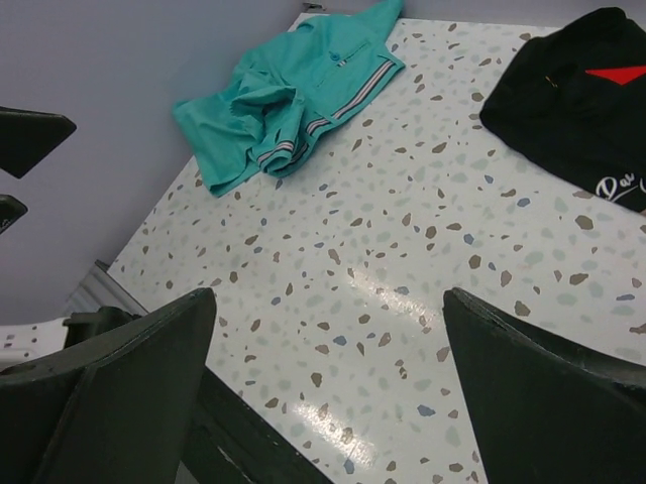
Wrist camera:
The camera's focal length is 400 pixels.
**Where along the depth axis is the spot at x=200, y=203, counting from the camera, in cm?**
approximately 74.4 centimeters

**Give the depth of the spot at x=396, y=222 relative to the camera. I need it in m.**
approximately 0.558 meters

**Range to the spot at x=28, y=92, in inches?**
approximately 24.0 inches

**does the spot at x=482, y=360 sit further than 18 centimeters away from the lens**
nope

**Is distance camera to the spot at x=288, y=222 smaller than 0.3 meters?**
nope

